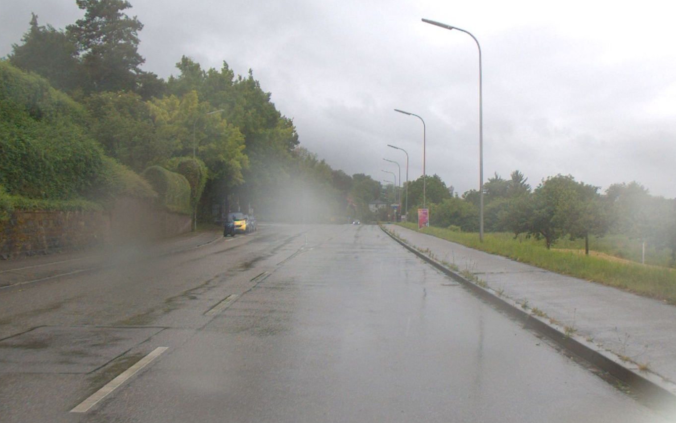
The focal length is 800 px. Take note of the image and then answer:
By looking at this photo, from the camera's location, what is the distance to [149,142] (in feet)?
174

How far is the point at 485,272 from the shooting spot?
62.2 ft

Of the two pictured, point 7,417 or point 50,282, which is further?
point 50,282

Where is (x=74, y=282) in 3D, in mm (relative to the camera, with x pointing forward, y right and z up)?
(17301, -5630, -1437)

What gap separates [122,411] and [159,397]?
0.44 meters

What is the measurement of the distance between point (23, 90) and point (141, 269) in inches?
368

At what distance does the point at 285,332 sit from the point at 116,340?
210 centimetres

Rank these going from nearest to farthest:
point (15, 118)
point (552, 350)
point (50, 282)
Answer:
point (552, 350)
point (50, 282)
point (15, 118)

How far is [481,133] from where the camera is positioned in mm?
32418

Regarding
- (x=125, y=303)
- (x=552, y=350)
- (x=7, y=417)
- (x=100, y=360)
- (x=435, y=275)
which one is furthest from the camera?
(x=435, y=275)

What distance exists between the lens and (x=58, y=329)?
10356mm

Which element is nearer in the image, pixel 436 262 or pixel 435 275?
pixel 435 275

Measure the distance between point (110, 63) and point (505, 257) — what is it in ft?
183

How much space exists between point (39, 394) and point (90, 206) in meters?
23.7

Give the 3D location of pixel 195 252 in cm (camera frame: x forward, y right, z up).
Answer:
(2975, -529, -146)

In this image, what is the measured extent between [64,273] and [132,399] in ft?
41.0

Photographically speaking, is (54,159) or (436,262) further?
(54,159)

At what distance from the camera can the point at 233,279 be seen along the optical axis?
18326 millimetres

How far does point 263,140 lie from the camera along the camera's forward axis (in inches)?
2892

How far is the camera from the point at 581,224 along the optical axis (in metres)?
60.0

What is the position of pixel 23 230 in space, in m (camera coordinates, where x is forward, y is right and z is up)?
(23.47, -9.10, -0.53)

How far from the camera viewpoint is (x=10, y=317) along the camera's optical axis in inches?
457

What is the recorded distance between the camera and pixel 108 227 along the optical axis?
1236 inches
